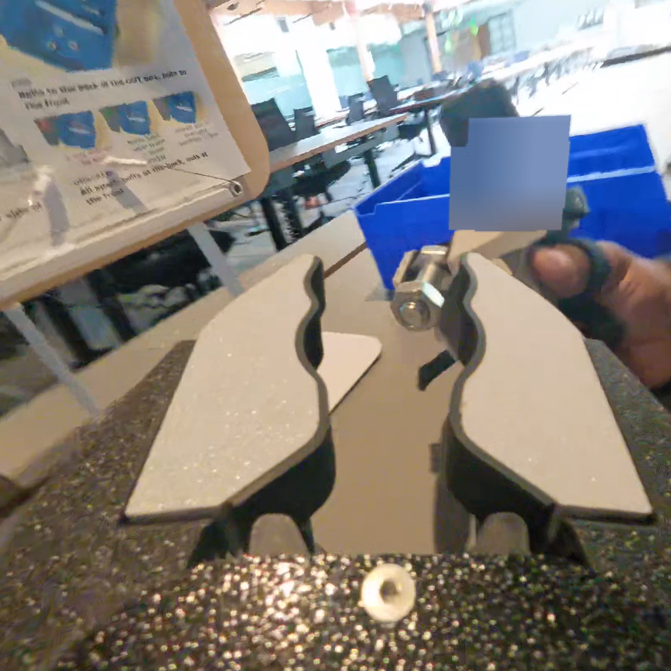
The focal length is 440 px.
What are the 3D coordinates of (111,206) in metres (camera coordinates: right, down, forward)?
(-0.153, -0.093, 0.324)

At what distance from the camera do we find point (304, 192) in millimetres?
2925

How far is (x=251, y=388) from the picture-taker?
0.275 ft

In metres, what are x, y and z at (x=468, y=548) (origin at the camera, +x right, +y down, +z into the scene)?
(0.066, 0.101, 0.213)

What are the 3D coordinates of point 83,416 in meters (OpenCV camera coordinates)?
(-0.225, 0.070, 0.448)

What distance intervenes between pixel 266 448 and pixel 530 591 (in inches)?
1.65

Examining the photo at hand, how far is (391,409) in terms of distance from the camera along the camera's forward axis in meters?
0.319

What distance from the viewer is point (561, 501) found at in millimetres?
60

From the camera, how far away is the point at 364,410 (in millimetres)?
327

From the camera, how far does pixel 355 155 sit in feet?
9.208

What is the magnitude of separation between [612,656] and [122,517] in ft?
0.203

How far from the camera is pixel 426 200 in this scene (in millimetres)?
393

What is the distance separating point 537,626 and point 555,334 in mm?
58

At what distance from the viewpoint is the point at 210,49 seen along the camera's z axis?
1.259ft

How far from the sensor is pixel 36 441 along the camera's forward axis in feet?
1.429

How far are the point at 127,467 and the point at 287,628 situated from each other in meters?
0.037
